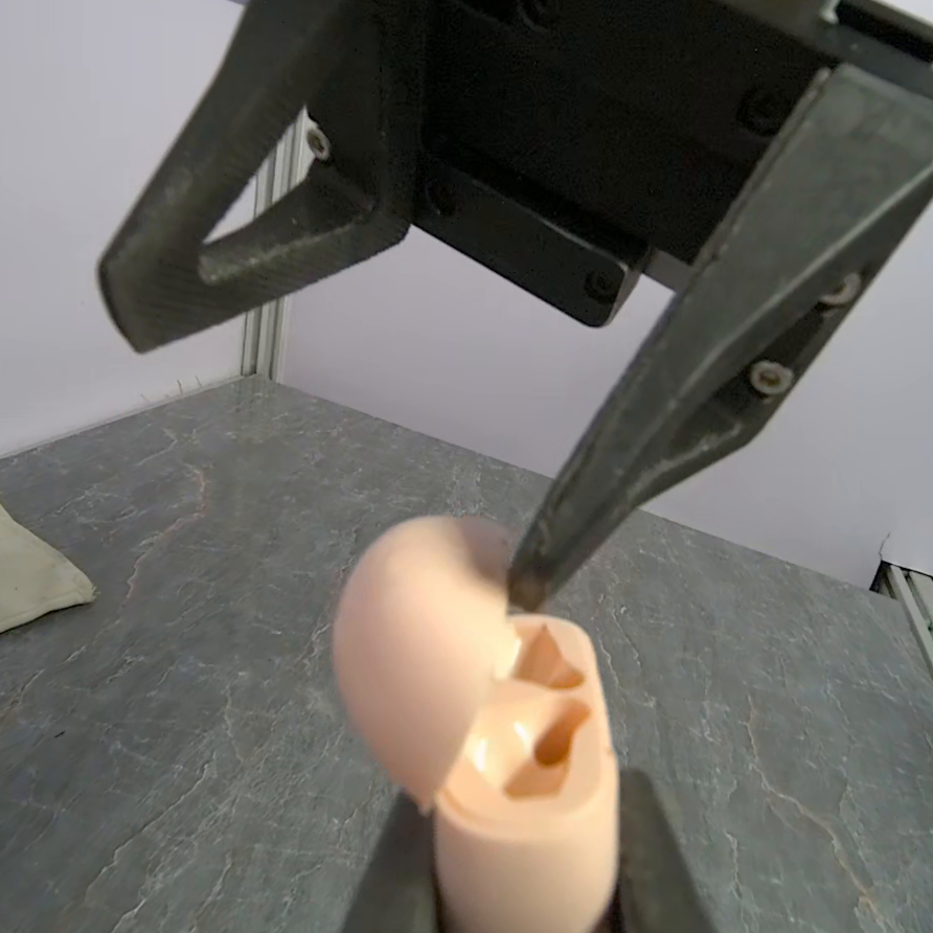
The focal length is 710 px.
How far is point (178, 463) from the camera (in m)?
0.583
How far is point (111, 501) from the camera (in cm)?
51.0
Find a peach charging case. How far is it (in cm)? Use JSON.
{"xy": [472, 685], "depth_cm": 7.7}
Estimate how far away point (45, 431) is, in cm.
59.6
